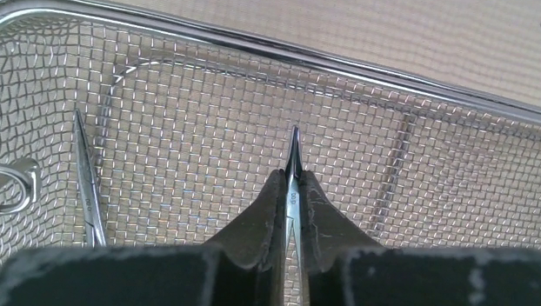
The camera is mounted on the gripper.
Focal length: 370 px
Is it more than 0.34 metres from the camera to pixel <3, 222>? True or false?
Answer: False
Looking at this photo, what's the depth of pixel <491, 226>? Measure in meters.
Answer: 0.233 metres
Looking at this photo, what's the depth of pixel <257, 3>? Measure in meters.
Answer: 0.176 metres
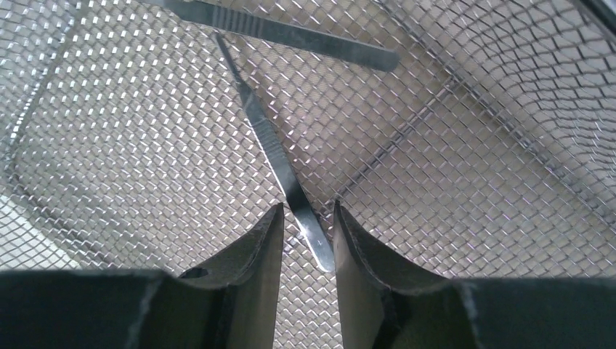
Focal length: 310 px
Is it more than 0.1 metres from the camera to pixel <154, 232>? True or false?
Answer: True
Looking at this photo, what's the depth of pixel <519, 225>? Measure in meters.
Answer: 0.145 metres
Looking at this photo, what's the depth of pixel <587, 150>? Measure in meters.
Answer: 0.132 metres
